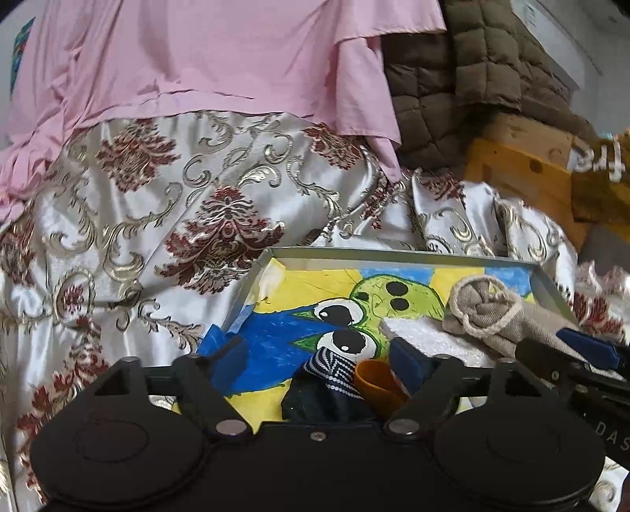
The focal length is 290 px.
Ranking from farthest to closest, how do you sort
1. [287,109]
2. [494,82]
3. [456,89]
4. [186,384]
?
[287,109] → [456,89] → [494,82] → [186,384]

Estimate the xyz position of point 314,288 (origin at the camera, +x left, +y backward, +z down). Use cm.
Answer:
(0.4, -34.1, 1.9)

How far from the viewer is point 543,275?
0.959ft

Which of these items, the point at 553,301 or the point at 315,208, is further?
the point at 315,208

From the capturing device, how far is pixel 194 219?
13.48 inches

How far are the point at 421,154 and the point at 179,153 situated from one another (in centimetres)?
49.0

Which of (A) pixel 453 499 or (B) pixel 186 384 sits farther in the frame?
(B) pixel 186 384

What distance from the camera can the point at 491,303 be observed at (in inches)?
7.07

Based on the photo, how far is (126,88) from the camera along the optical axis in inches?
22.15

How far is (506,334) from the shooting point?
0.537ft

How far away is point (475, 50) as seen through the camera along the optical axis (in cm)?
39.9

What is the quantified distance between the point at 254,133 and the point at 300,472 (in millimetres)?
523

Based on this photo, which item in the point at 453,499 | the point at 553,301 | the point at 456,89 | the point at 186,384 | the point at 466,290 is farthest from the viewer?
the point at 456,89

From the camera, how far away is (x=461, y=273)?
1.084 ft

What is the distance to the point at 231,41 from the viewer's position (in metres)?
0.604

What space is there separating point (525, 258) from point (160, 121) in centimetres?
65.5

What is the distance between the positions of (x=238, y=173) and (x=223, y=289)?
0.572 feet

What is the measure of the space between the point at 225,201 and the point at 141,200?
0.133 metres

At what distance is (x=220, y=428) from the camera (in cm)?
5.8

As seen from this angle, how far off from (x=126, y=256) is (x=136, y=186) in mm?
141

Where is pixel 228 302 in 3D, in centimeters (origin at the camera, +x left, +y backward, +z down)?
(10.2, -32.3, 3.5)

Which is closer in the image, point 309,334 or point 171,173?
point 309,334

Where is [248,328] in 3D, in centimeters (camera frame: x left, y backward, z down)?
(7.0, -28.7, 5.7)
